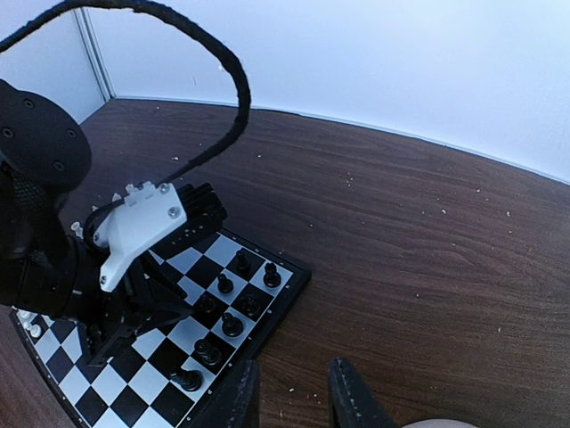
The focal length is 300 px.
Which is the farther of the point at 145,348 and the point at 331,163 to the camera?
the point at 331,163

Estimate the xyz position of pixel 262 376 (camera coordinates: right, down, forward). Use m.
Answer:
(-0.025, 0.151, 0.250)

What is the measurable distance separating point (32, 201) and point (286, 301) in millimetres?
237

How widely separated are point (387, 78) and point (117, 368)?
1.801ft

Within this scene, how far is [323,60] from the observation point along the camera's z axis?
473 mm

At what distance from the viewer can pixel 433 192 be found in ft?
1.301

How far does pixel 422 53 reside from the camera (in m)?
0.403

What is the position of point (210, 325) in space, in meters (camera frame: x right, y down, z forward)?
(-0.075, 0.107, 0.268)

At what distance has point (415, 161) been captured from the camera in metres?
0.441

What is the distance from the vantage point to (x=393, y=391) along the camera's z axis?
23.3 centimetres

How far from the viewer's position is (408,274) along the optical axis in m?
0.315

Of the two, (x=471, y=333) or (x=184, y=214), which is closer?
(x=184, y=214)

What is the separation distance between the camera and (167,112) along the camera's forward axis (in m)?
0.573

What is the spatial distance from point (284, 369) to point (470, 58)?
499mm

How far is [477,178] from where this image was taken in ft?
1.357

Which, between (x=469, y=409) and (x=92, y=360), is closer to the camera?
(x=92, y=360)

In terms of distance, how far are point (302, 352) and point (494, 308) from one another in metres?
0.222

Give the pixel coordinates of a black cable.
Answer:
[236,80]
